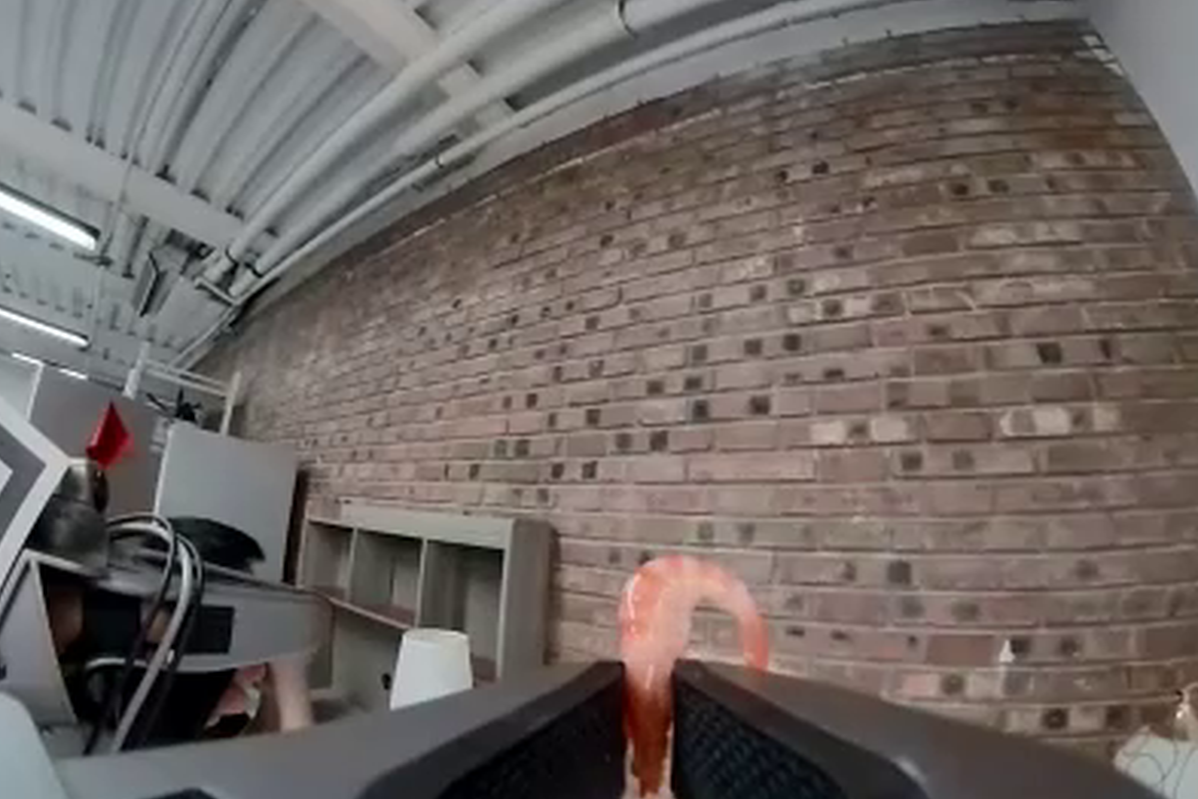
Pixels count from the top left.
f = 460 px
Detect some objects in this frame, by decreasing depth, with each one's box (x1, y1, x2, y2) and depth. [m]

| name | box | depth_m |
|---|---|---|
| gray cubby shelf | [299, 500, 552, 717] | 1.134 |
| white cup | [390, 628, 472, 711] | 0.678 |

